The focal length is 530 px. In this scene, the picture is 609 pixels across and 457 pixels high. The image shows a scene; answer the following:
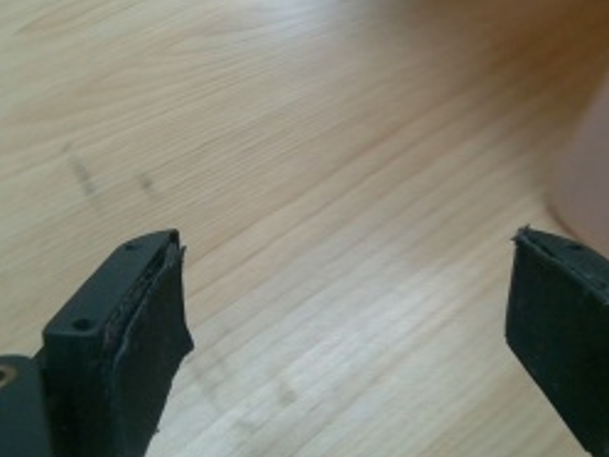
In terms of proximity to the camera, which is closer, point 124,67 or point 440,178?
point 440,178

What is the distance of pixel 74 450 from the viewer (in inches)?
2.79

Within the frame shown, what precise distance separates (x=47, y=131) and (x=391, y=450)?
190 millimetres

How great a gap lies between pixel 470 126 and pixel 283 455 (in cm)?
15.4

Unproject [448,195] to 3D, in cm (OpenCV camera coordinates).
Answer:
(5.7, -1.3, 21.5)

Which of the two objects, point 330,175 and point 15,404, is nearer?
point 15,404

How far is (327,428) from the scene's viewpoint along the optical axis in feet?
0.557

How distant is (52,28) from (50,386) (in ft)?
0.809

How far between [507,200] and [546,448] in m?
0.093

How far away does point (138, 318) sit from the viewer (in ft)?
0.254

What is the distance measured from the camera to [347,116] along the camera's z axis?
0.235 meters

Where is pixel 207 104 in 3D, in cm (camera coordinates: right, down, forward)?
(-4.3, -5.5, 23.8)

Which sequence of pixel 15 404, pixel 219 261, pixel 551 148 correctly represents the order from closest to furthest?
pixel 15 404, pixel 219 261, pixel 551 148

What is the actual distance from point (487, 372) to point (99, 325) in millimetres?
146

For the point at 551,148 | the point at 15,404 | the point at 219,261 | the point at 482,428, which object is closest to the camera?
the point at 15,404

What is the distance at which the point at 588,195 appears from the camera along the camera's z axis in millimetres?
192

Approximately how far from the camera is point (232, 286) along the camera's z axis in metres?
0.195

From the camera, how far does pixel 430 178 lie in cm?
21.9

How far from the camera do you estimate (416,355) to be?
0.598ft

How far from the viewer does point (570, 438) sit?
6.66 inches

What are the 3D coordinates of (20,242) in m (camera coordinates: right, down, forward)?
(-0.110, 0.005, 0.203)

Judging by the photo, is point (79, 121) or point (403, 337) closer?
point (403, 337)

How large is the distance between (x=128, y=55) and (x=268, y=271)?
0.439 ft
